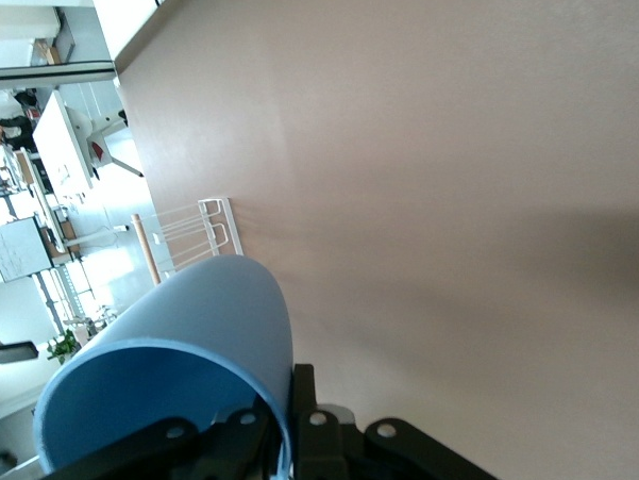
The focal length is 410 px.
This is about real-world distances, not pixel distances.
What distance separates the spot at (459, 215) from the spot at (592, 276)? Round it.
About 13 cm
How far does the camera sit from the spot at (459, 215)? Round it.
About 44 cm
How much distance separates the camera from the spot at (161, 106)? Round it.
About 98 cm
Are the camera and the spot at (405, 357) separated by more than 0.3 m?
Yep
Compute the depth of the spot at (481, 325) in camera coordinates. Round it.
About 46 cm
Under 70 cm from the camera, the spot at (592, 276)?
Yep
